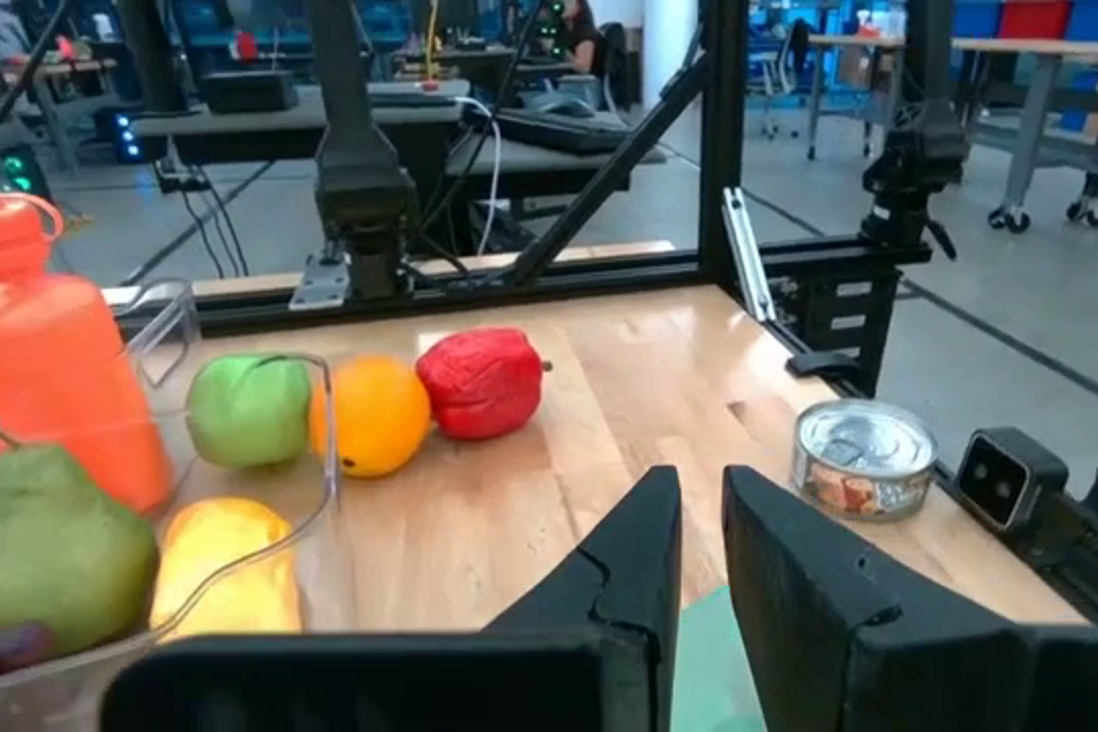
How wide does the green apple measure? It's about 7.1cm across.
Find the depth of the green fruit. I'd say 28.1cm.
